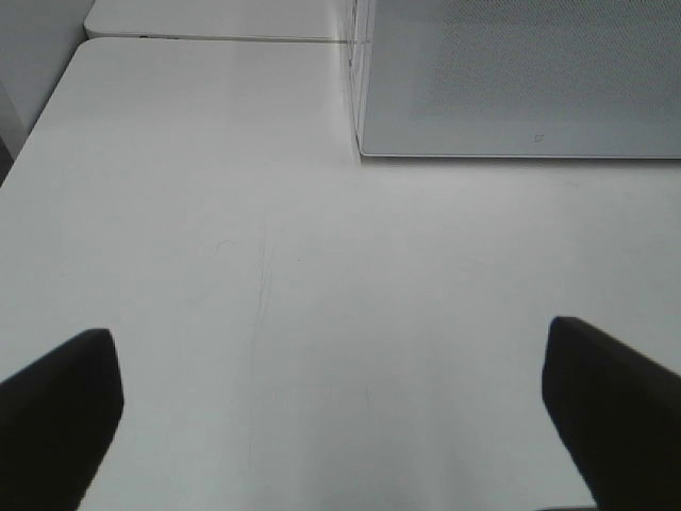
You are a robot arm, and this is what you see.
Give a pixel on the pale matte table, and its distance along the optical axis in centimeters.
x=212, y=212, 49.1 centimeters
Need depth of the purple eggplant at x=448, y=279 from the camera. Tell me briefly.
This image doesn't seem to have a purple eggplant in it.
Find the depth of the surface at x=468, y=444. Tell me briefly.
Roughly 35.4 centimeters from the viewpoint.
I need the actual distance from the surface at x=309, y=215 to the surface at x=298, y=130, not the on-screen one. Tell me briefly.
roughly 13.0 centimeters
